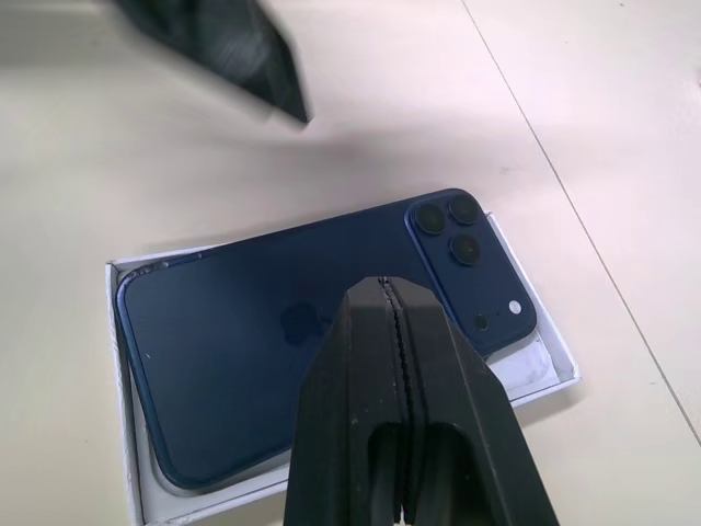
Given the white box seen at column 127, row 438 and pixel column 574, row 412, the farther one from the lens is pixel column 574, row 412.
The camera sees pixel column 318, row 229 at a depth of 18.8 cm.
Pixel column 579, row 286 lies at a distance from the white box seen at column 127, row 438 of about 23.0 cm.
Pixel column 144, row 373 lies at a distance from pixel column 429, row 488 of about 10.8 cm.
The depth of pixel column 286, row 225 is 21.3 cm.
